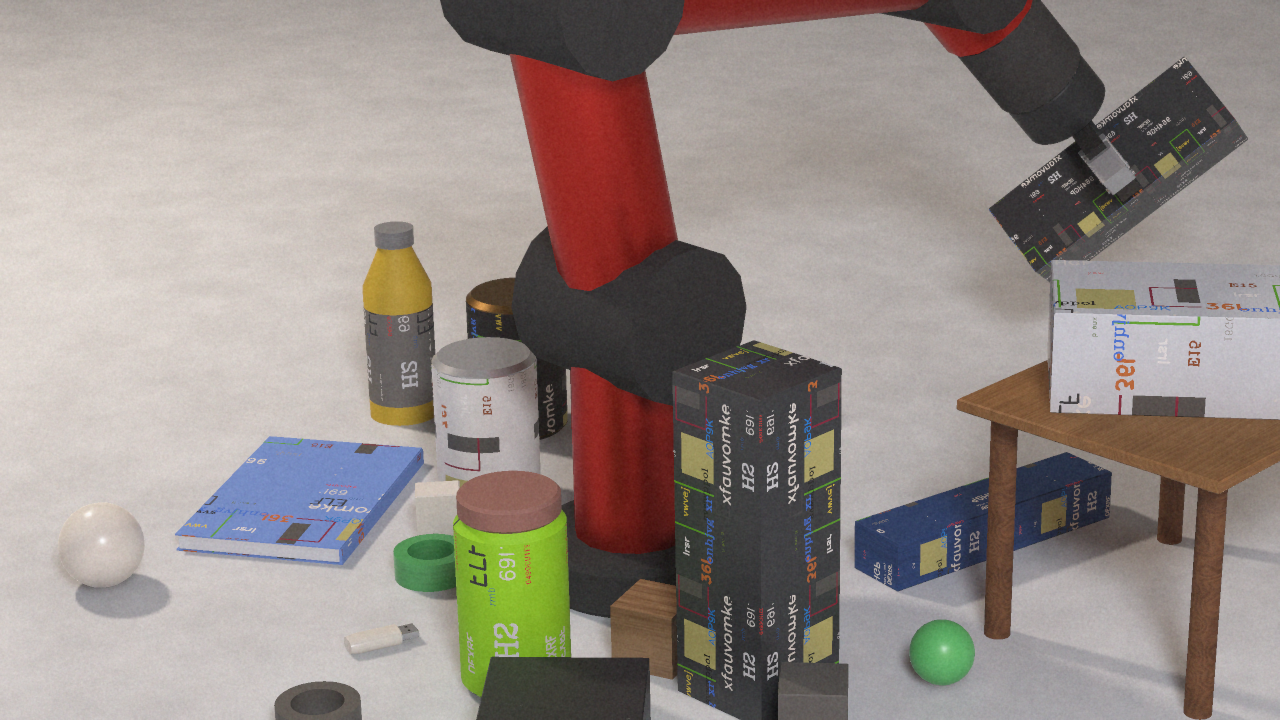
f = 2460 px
<question>Is the USB stick at pixel x=379, y=638 less than 2.9 metres out from the lens?</question>
<answer>yes</answer>
<question>i need the depth for the box at pixel x=755, y=523
Use meters. Round it.</question>
<answer>approximately 1.4 metres</answer>
<question>At what distance from the camera does the ball at pixel x=942, y=652 appear? Use meters. Round it.</question>
<answer>approximately 1.5 metres</answer>
<question>What is the depth value of pixel x=1032, y=160? Use meters. Round it.</question>
<answer>approximately 2.5 metres</answer>
<question>Pixel x=542, y=194 or pixel x=868, y=103, farther from camera?</question>
<answer>pixel x=868, y=103</answer>
